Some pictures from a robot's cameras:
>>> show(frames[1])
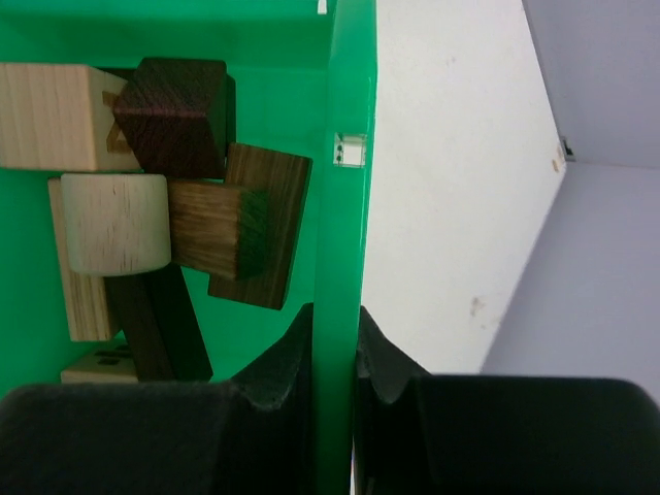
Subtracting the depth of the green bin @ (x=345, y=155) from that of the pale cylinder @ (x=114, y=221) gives 42 mm.
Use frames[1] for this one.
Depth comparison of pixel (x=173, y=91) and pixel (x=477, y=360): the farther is pixel (x=477, y=360).
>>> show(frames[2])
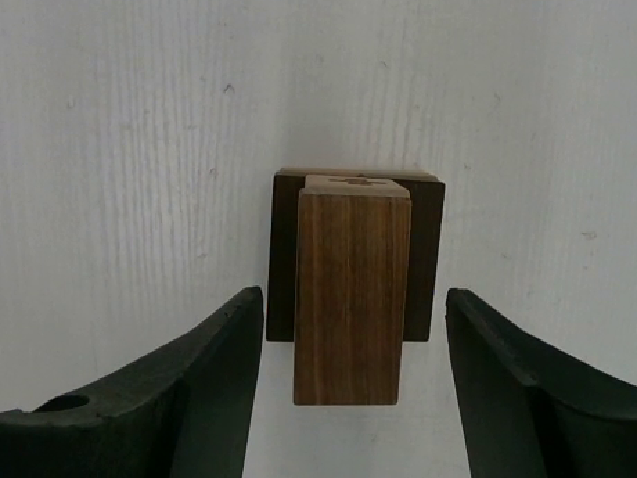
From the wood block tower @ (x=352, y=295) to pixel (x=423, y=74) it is 103 mm.
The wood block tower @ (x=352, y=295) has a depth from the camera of 147 mm.
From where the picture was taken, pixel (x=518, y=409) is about 84 mm away.
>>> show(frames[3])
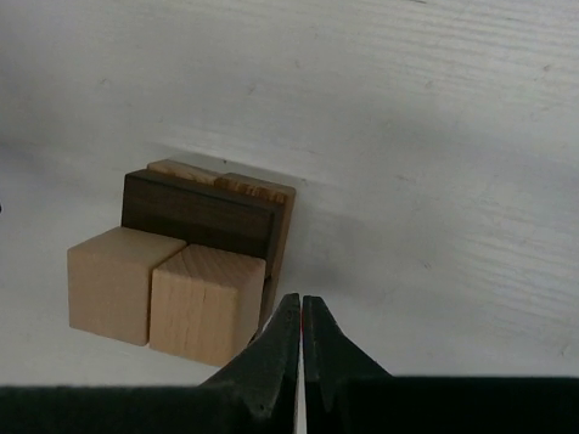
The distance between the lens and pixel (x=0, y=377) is 263 mm.
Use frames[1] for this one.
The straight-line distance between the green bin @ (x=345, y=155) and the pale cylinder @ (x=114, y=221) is 85 mm.
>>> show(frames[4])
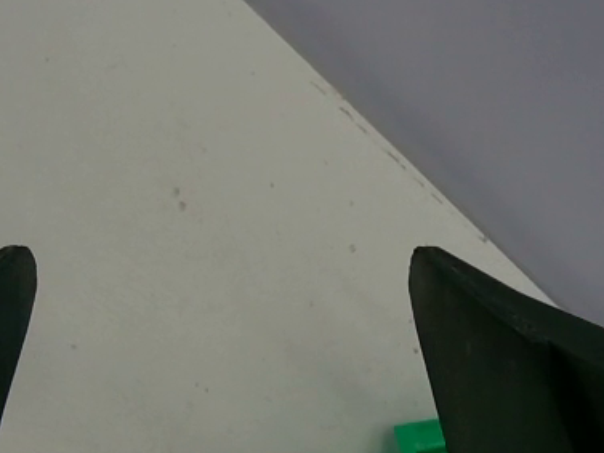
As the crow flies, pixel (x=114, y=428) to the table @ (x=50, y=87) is 221 mm.
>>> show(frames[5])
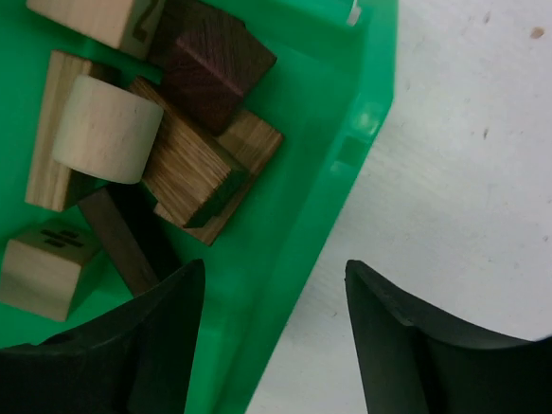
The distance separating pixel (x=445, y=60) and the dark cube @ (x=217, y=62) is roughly 101 mm.
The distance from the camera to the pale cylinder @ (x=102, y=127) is 118 mm.
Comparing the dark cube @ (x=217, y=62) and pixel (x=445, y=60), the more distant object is pixel (x=445, y=60).
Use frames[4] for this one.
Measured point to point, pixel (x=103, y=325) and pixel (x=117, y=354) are 19 mm apart.
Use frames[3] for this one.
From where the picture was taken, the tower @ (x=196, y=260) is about 163 mm away.
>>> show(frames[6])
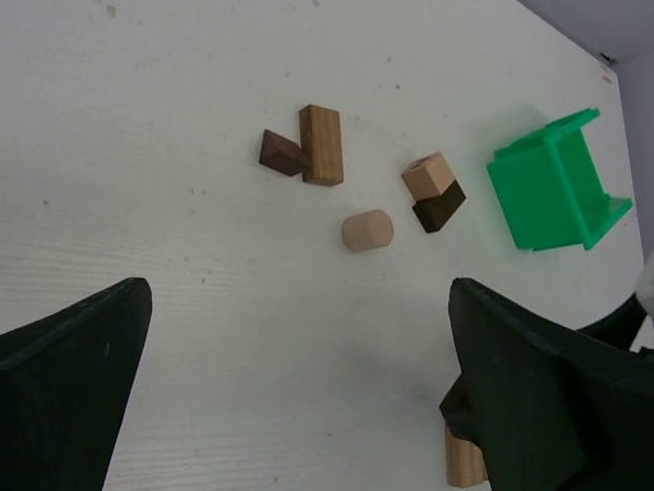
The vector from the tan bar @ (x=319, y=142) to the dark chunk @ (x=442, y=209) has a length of 140 mm.
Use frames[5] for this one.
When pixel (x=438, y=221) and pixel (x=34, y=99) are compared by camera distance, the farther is pixel (x=438, y=221).
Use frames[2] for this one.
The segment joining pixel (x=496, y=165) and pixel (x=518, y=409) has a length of 149 mm.
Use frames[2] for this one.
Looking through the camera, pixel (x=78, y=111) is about 204 mm away.
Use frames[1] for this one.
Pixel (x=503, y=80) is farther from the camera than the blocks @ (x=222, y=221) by 214 mm.
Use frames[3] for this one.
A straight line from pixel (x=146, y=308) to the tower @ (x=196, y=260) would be 22 mm long.
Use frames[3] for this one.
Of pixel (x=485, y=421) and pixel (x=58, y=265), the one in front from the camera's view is pixel (x=485, y=421).
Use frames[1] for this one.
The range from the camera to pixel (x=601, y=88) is 528 mm.
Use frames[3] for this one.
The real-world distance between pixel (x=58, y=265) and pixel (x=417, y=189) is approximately 172 mm.
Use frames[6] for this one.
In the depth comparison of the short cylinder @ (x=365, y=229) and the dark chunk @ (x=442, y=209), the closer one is the short cylinder.
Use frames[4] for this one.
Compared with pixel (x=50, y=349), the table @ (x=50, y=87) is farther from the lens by 59 mm.
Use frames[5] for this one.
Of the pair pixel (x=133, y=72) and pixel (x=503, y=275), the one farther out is pixel (x=503, y=275).
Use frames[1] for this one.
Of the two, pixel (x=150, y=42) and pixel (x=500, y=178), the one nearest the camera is pixel (x=150, y=42).
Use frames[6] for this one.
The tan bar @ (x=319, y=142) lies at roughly 377 mm from the camera.
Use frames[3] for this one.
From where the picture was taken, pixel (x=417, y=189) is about 182 mm away.
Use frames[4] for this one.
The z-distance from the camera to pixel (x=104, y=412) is 351 mm.
